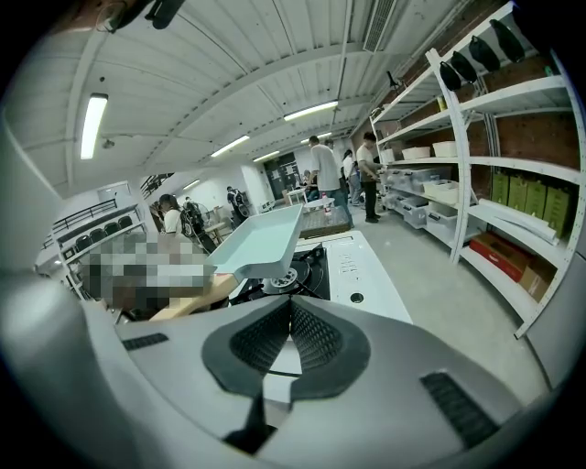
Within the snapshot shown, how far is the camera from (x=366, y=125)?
351.5 cm

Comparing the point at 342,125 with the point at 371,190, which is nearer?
the point at 371,190

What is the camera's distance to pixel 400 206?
1.98 metres

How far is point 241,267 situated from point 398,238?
2230mm

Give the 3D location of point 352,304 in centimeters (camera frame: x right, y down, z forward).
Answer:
(10.0, 12.6, 20.3)

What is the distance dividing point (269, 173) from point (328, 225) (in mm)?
4651

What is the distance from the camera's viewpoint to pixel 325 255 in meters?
0.37

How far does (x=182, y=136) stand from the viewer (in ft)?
7.24

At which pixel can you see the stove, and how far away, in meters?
(352, 267), 0.287 meters

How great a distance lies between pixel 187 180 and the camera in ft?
15.24

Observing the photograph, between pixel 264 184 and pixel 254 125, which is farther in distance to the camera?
pixel 264 184

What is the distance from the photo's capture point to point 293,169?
16.339ft

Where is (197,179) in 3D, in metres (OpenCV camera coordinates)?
(-3.910, -2.051, 4.793)

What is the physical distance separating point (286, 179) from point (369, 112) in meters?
3.57

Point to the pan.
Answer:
[260, 243]

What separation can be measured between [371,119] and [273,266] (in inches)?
130.09

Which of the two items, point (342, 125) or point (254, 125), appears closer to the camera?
point (254, 125)

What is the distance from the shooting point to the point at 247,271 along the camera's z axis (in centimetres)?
17.8

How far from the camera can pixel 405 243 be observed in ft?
5.16
